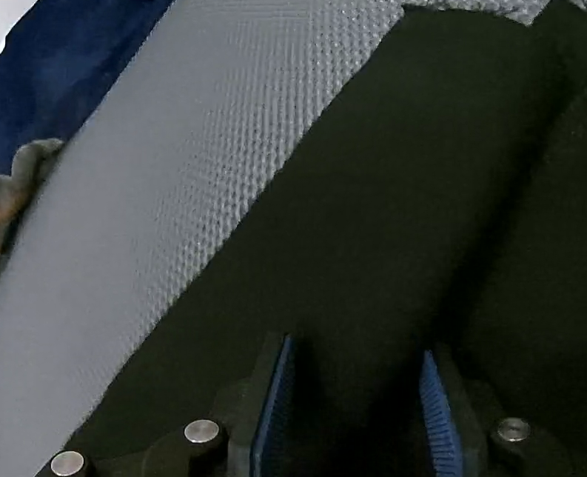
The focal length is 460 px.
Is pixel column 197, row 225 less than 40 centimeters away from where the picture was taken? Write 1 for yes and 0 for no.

1

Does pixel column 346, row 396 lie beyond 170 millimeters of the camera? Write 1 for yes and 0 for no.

0

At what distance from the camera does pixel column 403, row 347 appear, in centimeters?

11.0 centimeters

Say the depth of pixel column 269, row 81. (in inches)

8.2 inches

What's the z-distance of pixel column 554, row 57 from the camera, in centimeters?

11.2 centimeters

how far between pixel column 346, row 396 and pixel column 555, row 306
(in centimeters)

5.8 centimeters

